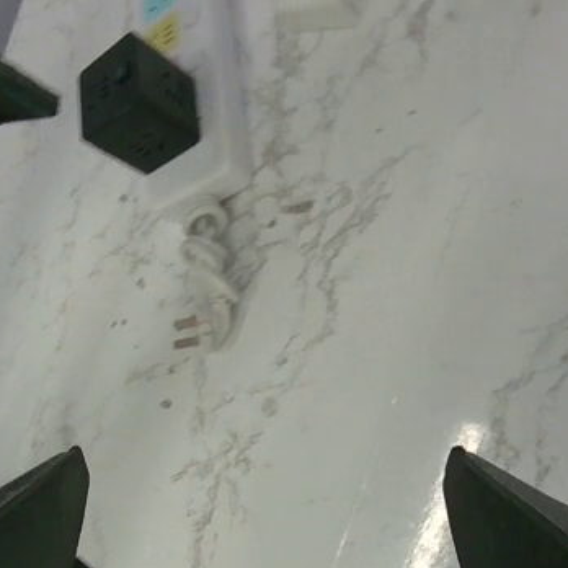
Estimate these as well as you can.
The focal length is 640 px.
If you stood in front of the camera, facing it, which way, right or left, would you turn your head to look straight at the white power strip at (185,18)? right
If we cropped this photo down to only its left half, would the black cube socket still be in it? yes
